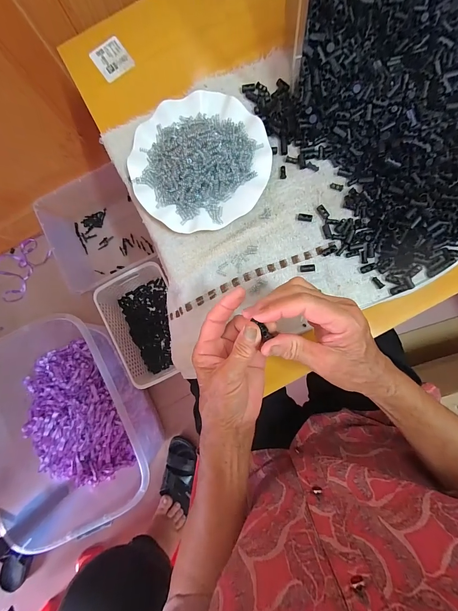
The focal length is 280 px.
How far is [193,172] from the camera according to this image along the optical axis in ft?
1.155

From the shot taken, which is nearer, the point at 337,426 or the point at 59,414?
the point at 337,426

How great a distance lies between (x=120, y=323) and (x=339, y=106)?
0.742 m

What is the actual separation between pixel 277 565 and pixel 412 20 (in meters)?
0.613

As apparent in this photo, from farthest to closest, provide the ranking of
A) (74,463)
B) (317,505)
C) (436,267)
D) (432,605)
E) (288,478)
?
(74,463) > (436,267) > (288,478) > (317,505) > (432,605)

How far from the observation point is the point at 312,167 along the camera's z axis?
1.231ft

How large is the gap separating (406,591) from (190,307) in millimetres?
320

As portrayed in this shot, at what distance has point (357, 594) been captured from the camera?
7.95 inches

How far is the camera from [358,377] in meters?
0.248

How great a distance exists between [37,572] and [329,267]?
46.65 inches

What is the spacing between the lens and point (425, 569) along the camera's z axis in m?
0.212

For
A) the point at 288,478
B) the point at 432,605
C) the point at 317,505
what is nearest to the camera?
the point at 432,605

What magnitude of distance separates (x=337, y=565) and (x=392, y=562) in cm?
4.2

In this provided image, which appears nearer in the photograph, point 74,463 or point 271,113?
point 271,113

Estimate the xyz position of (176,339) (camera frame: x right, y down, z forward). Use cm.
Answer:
(-7.8, 5.0, 41.6)

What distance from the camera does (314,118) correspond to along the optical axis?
0.346 metres

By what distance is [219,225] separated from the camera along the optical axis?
0.362m

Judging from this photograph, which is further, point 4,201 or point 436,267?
point 4,201

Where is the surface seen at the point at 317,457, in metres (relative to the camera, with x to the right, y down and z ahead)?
(0.104, 0.179, 0.329)

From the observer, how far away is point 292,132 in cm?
36.9

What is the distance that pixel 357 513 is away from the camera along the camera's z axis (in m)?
0.268

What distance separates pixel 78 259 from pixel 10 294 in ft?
0.805

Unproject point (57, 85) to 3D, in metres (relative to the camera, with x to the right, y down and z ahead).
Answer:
(-0.333, -0.426, 0.544)
